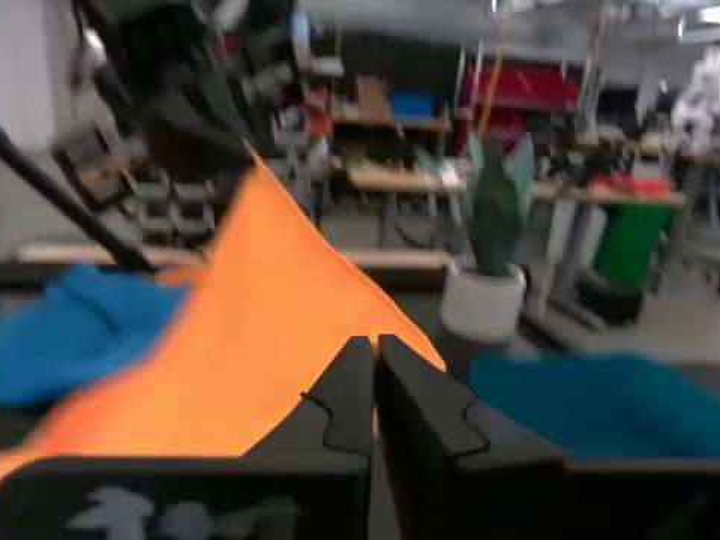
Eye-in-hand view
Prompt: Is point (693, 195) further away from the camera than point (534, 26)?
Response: no

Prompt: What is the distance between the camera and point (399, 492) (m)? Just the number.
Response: 0.08

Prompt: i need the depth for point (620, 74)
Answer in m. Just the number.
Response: 5.06

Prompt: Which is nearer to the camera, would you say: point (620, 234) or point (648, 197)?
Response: point (648, 197)

